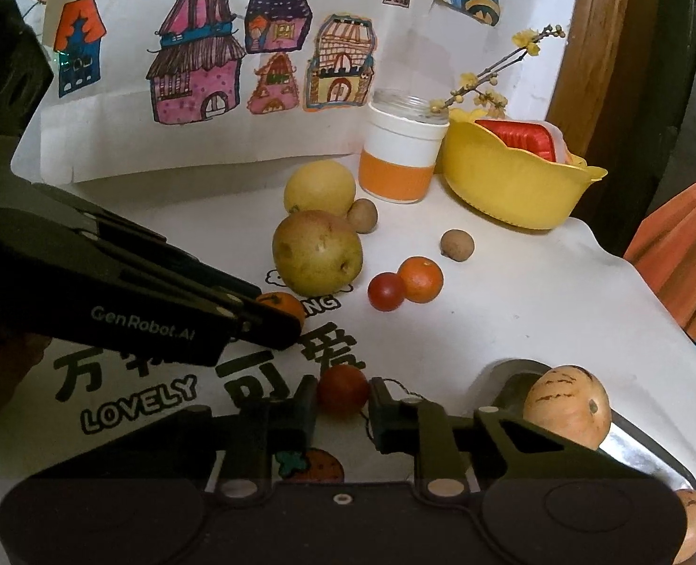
The distance between the lens and the point at (358, 279) is 25 centimetres.
The direct distance between the point at (339, 340) and the point at (556, 170) works out to 26 centimetres.
The camera sees the point at (231, 26) at a depth of 21 centimetres.
